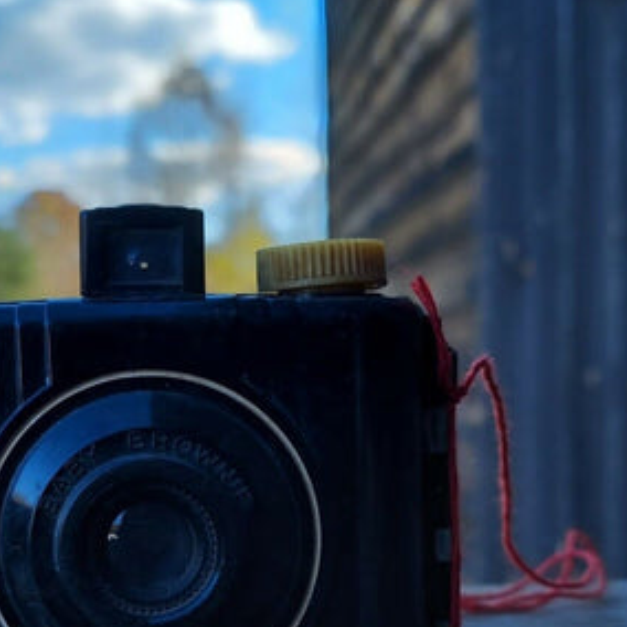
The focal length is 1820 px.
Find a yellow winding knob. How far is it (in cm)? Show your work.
Position in the image: (323, 268)
Edges: (259, 270), (383, 263)
Span in pixels = √((383 - 259)² + (270 - 263)²) = 124 px
Real span ≈ 1.9 cm
Depth = focal length · real span / span in pixels = 1820 · 1.9 / 124 = 27.9 cm
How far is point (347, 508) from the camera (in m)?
0.275
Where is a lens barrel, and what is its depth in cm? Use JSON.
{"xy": [142, 539], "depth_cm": 27.1}
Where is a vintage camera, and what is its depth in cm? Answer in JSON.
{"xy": [149, 511], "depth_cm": 27.0}
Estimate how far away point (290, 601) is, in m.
0.273
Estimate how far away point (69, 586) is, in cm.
26.8
